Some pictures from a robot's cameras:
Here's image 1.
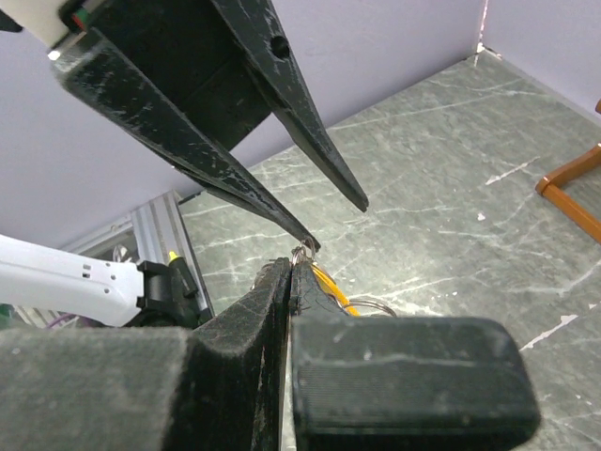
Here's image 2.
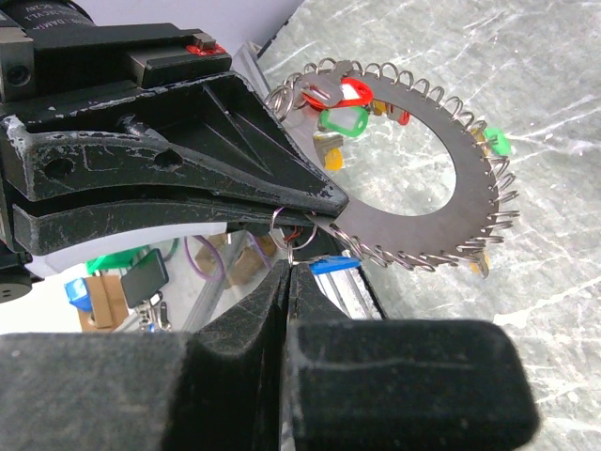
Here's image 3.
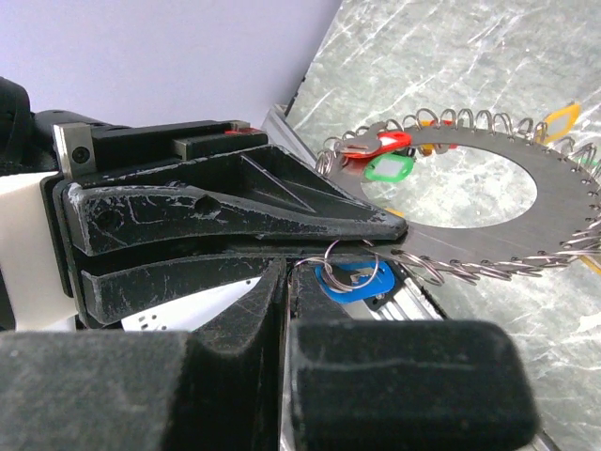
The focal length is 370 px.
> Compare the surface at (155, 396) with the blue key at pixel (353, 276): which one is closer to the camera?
The surface at (155, 396)
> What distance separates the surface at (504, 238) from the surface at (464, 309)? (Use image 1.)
Approximately 13.1 centimeters
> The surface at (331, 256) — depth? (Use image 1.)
Approximately 58.6 centimeters
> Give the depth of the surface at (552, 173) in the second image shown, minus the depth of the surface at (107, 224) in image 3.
23.5 centimeters
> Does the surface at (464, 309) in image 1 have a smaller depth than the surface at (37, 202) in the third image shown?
No
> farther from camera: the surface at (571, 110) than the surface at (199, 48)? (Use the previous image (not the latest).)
Yes
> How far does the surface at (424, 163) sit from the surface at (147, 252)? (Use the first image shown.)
Approximately 51.8 centimeters
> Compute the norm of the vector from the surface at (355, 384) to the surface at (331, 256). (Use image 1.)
Approximately 54.8 centimeters
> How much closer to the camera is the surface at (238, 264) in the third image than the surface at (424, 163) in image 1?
49.9 centimeters
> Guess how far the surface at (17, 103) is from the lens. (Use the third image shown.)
Approximately 16.4 centimeters
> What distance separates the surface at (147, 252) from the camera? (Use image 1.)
Approximately 66.0 centimeters
